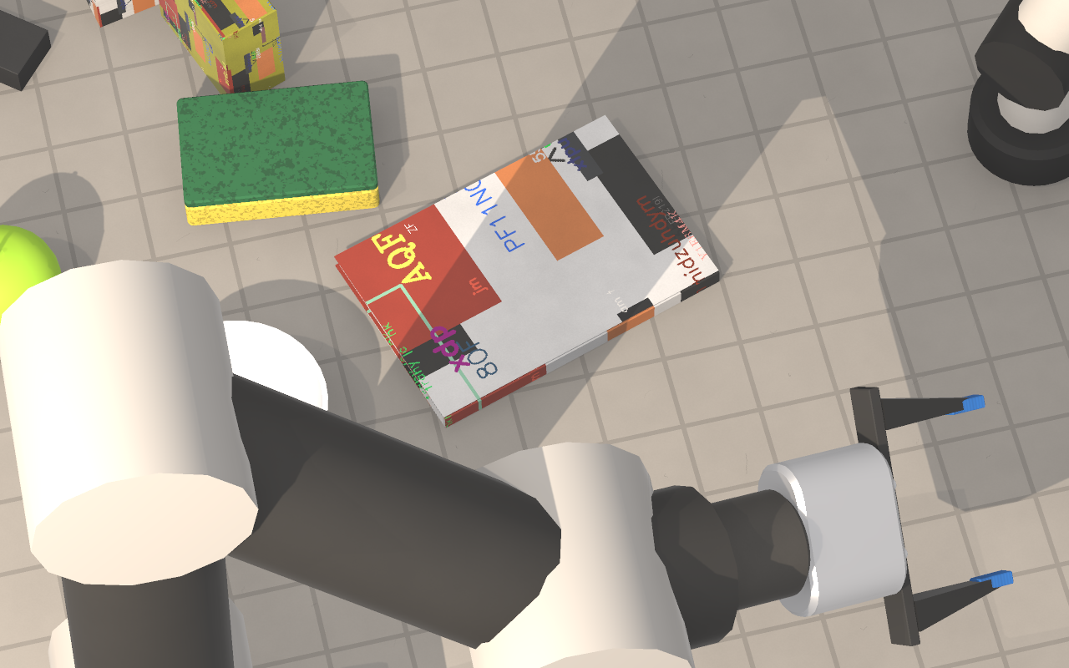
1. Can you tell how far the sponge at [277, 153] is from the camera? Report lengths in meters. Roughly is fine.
2.5 m.
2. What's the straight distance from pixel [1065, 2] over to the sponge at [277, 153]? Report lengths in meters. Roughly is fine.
0.5 m.
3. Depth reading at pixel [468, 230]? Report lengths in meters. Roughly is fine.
2.5 m.
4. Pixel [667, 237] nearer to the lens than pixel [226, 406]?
No.
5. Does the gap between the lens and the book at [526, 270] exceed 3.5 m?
No.
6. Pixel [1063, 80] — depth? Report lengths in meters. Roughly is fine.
2.4 m.
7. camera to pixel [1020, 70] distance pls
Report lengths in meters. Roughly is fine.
2.4 m.
